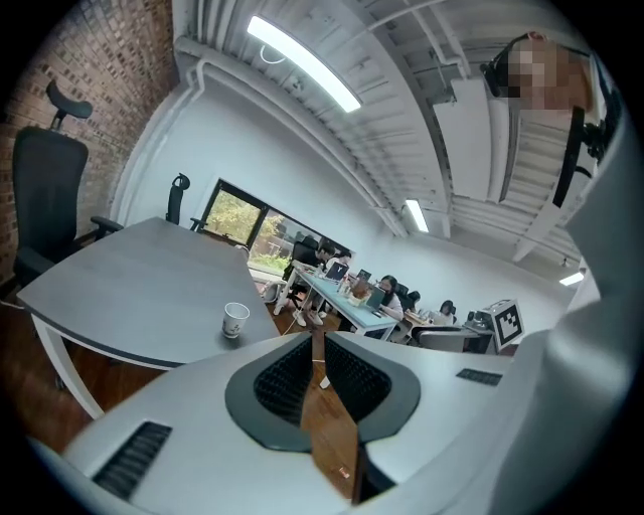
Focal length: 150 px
> Check whether the spot at 340,304 lies at a greater depth than the spot at 322,211.
A: Yes B: No
B
> Give me the range from the camera to the spot at 318,126.
A: 3.44 metres B: 1.67 metres
B
> Give an estimate of the distance between the spot at 340,304 and the spot at 322,211.
A: 4.73 metres B: 1.10 metres C: 9.78 metres D: 2.28 metres
D
> need distance the spot at 228,252 to the spot at 358,290
A: 0.76 metres B: 1.13 metres
B
> The spot at 228,252 or the spot at 457,283, farther from camera?
A: the spot at 457,283 B: the spot at 228,252
A
> farther from camera: the spot at 202,210 than the spot at 358,290?
A: No B: Yes
B
> Estimate how far the spot at 457,283 lies from the spot at 202,210 in the physical scene.
A: 5.25 metres B: 10.53 metres
A
